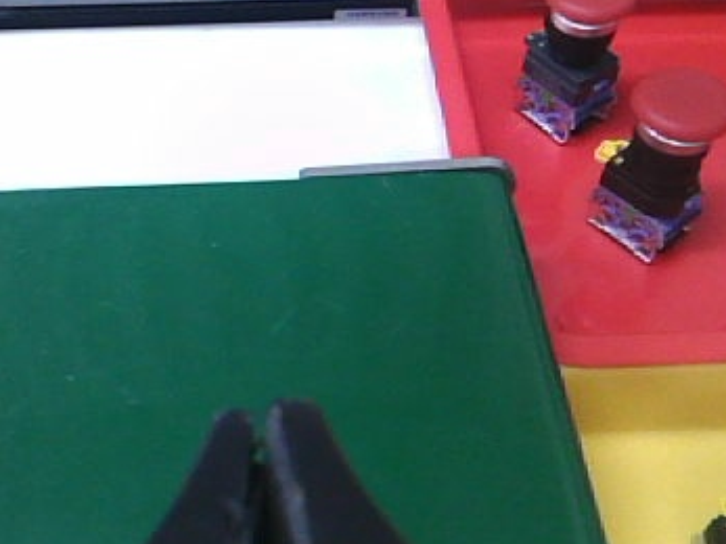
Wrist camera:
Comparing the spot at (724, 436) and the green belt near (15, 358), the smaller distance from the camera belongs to the green belt near (15, 358).
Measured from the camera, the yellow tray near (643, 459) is 392 mm away.
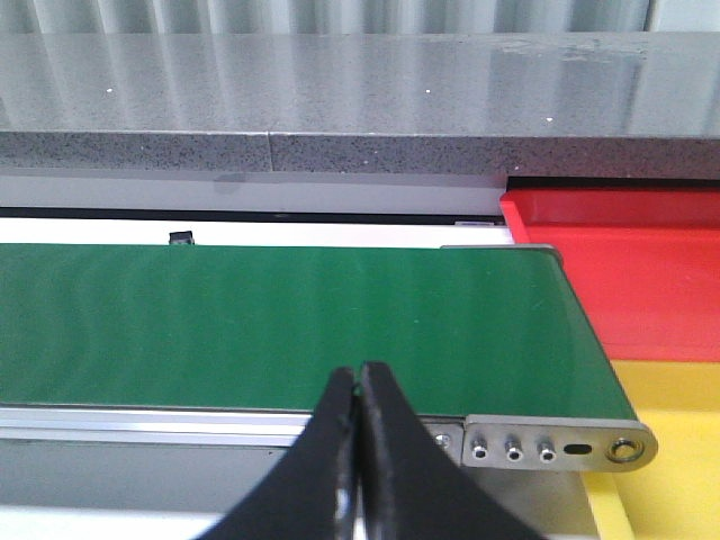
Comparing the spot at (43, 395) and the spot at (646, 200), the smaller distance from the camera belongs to the spot at (43, 395).
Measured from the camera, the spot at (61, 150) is 533 mm away.
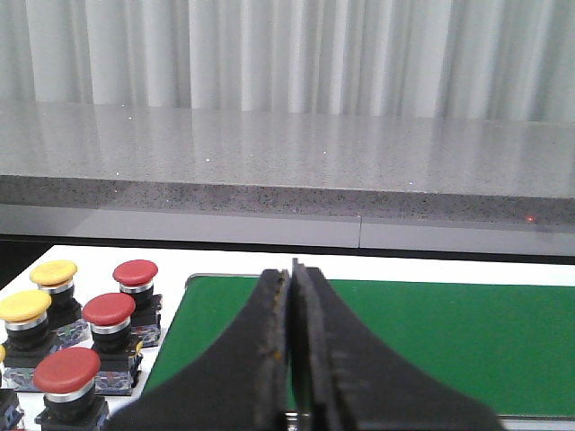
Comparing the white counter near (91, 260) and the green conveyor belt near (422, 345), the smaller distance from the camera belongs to the green conveyor belt.
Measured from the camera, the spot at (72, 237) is 609 mm away.
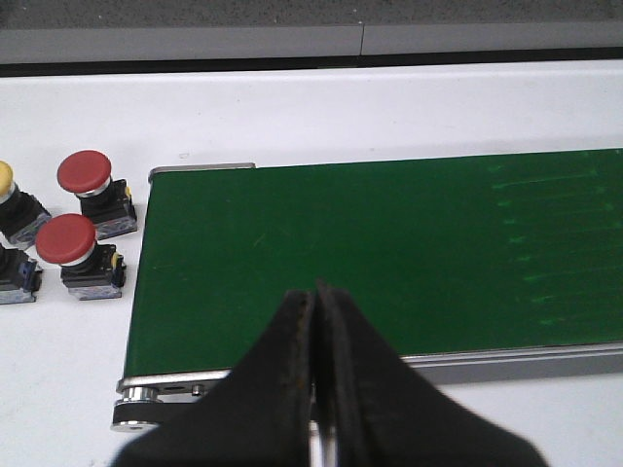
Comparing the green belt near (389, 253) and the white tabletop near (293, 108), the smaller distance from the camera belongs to the green belt.
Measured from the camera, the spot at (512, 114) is 484 mm away.
